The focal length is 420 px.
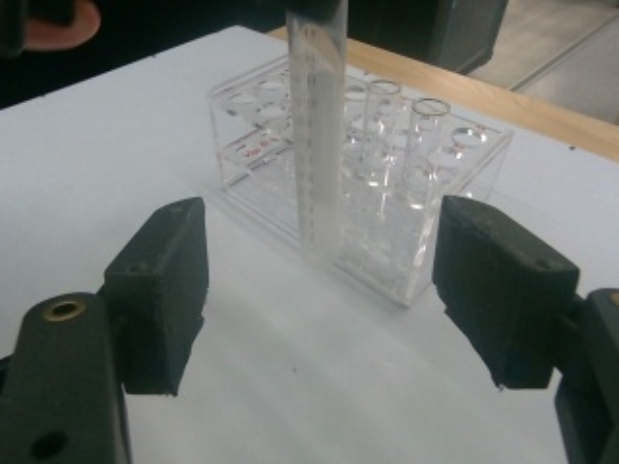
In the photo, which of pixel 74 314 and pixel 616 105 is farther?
pixel 616 105

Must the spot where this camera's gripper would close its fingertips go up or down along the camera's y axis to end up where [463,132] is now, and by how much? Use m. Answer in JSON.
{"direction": "up", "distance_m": 0.058}

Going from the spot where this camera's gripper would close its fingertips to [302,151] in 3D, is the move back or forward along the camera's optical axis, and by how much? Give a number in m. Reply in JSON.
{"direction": "forward", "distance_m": 0.024}

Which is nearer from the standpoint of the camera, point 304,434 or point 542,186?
point 304,434

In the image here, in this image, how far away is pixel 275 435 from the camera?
0.594 ft

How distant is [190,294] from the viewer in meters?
0.089

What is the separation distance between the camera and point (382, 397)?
195 mm

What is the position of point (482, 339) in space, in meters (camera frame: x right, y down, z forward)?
(0.036, 0.022, 0.088)

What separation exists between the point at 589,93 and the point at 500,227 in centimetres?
217.8

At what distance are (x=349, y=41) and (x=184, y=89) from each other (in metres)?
0.241

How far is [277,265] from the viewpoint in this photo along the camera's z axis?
0.249 meters

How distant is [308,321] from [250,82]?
152 mm

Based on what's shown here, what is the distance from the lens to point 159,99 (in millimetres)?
392

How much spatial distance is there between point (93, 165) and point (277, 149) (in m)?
0.160

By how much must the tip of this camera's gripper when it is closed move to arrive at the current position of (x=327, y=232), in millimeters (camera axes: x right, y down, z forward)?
(3, -6, 43)

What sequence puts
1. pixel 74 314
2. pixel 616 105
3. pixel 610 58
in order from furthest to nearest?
1. pixel 610 58
2. pixel 616 105
3. pixel 74 314

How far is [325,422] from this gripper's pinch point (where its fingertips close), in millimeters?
107

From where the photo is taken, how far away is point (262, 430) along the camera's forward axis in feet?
0.600

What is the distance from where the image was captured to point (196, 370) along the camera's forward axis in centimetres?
20.1

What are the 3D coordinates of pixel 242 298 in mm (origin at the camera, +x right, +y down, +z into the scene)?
(-37, 37, 232)

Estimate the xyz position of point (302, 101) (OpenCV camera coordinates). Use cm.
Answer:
(-0.2, -3.9, 12.6)

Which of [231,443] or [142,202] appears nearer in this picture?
[231,443]

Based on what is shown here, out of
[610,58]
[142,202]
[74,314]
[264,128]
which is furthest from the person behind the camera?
[610,58]

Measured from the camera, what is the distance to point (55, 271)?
242 mm

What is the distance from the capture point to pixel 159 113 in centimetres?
37.3

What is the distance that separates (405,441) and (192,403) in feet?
0.314

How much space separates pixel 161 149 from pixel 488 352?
11.97 inches
